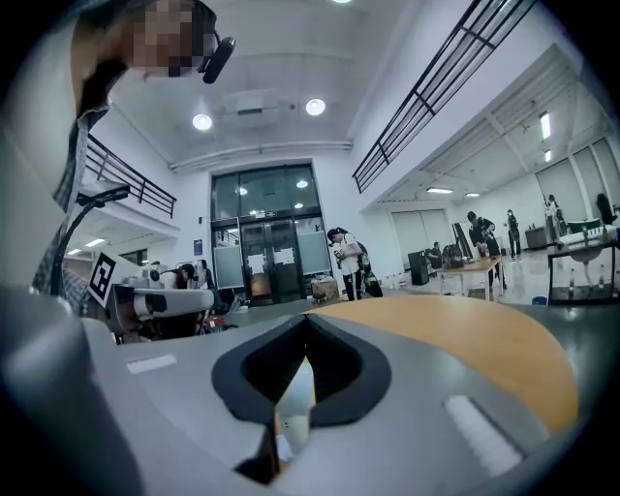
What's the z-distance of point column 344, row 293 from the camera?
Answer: 314.4 cm
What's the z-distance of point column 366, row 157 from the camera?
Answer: 309.8 cm
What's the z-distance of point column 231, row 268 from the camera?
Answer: 340.3 cm
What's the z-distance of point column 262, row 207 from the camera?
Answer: 369.1 cm
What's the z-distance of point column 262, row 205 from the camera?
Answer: 369.7 cm
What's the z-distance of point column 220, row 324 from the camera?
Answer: 145.6 cm
